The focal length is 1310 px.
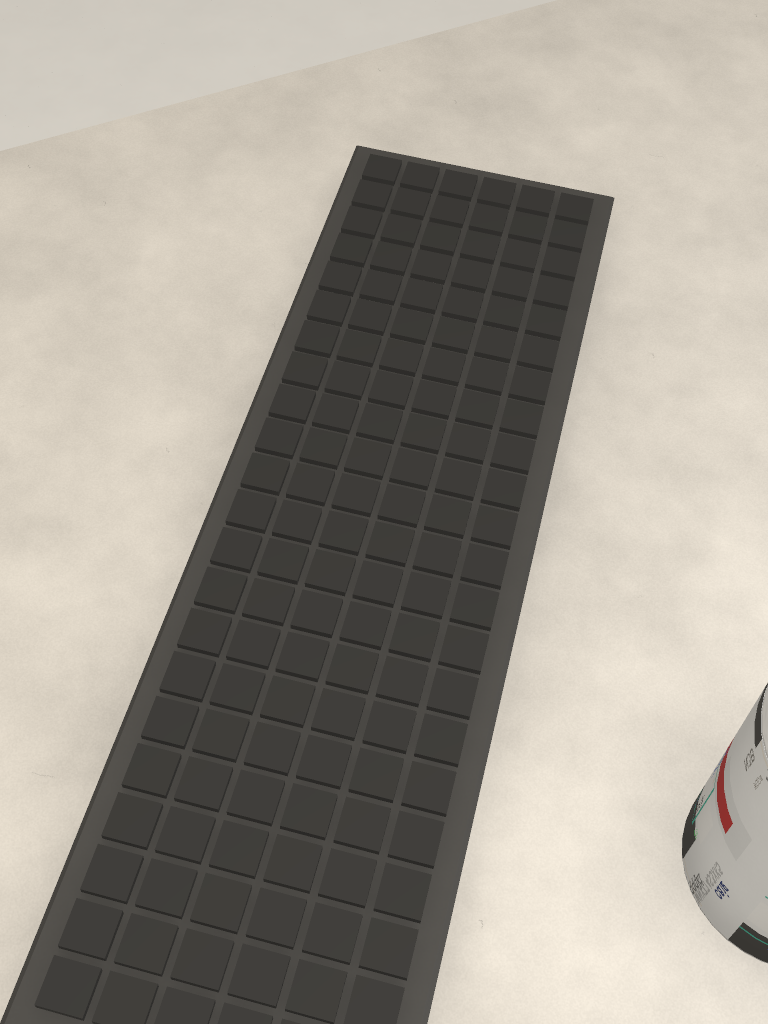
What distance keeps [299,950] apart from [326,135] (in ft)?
1.367

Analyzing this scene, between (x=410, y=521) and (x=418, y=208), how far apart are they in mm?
179

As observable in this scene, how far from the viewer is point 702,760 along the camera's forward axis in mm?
483

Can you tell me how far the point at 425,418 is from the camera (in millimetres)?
547

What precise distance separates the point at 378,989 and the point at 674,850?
0.119 metres

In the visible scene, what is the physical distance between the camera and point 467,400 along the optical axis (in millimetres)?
554

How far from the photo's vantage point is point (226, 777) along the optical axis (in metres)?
0.454

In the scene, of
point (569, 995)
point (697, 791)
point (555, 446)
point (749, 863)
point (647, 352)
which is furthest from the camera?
point (647, 352)

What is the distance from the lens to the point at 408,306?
1.919 ft

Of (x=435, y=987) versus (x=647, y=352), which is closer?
(x=435, y=987)

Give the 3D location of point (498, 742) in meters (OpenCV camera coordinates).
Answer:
(0.042, 0.085, 0.484)

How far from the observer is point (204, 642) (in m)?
0.484

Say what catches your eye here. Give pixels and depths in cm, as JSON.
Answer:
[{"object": "keyboard", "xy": [337, 628], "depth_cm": 49.2}]

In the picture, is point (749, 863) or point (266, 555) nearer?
point (749, 863)

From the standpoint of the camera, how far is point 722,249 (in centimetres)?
63.5

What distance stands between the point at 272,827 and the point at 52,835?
7.9 cm

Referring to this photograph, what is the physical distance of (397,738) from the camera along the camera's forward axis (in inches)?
18.30

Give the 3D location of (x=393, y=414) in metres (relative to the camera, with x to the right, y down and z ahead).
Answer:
(0.004, -0.041, 0.548)
